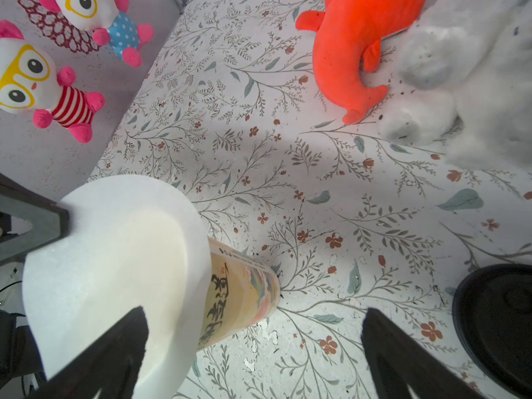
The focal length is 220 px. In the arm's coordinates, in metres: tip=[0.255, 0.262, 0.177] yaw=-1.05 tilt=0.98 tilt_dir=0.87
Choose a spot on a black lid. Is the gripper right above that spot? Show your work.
Black lid: pixel (519, 327)
Spot straight below the gripper: (329, 313)
Gap right in the image: about 0.138 m
Gap up in the image: about -0.007 m
Image right, in the arm's axes = (cos(yaw), sin(yaw)) = (cos(-1.05), sin(-1.05)) = (0.498, -0.867)
Image up, in the arm's axes = (-sin(yaw), cos(yaw)) = (0.867, 0.498)
Move = gap right * image right + gap up * image up = 0.138 * (0.498, -0.867) + (-0.007) * (0.867, 0.498) = (0.063, -0.123) m
Target = tip + move = (0.255, 0.262) + (0.063, -0.123) = (0.318, 0.139) m
Distance to move = sqrt(0.063^2 + (-0.123)^2) = 0.138 m
Lined up (within 0.02 m)? 0.138 >= 0.02, so no
